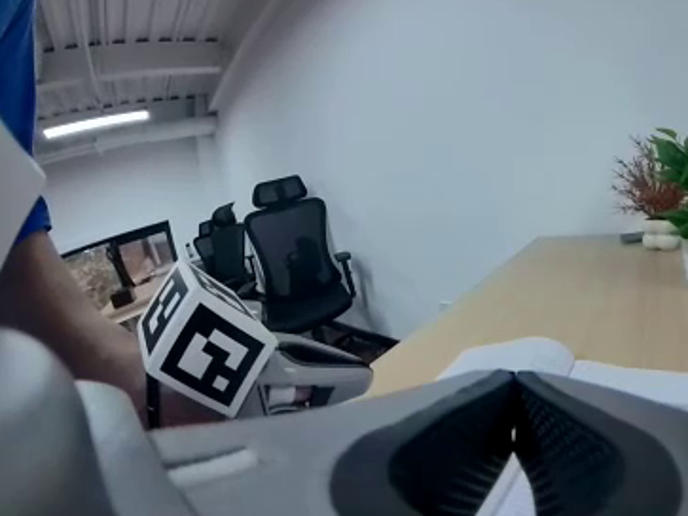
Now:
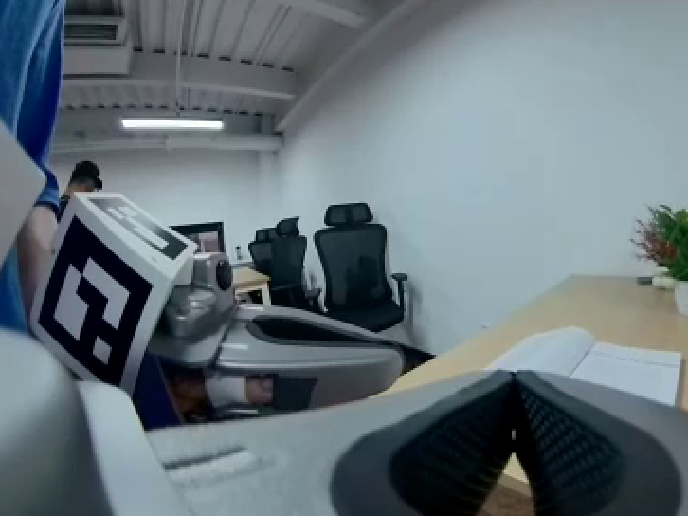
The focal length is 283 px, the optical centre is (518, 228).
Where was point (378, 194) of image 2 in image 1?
[313, 164]
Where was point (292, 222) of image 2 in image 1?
[227, 210]
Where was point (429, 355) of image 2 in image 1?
[391, 340]
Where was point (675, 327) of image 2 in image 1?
out of view
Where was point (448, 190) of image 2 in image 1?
[384, 148]
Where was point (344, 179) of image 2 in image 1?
[278, 152]
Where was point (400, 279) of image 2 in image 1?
[344, 259]
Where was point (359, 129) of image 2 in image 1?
[286, 93]
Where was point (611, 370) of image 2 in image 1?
hidden
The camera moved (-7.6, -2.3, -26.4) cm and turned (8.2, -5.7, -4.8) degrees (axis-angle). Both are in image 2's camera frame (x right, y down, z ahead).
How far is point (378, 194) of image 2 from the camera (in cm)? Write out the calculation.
Match in image 1: (313, 164)
Lens distortion: too large to triangulate
Depth by eye ≈ 204.0 cm
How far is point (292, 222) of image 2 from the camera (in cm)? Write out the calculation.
Match in image 1: (227, 210)
Lens distortion: too large to triangulate
Depth by eye ≈ 215.4 cm
